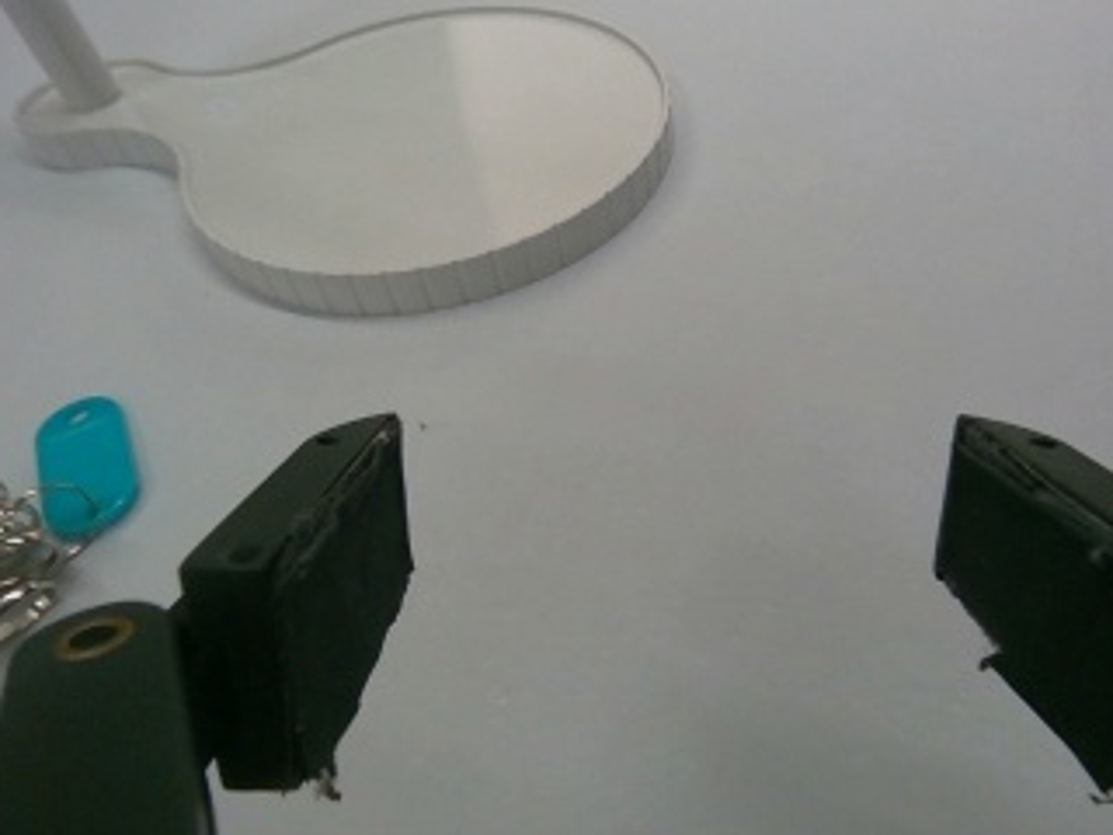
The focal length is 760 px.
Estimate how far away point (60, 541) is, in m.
0.177
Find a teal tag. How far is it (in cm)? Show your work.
Location: (88, 464)
Edges: (40, 477), (136, 461)
Apparent size = √((136 - 40)² + (477 - 461)²) = 97 px
Actual size ≈ 2.4 cm
Depth = focal length · actual size / apparent size = 760 · 2.4 / 97 = 18.8 cm
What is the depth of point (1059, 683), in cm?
7.3
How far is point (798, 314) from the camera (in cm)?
20.9
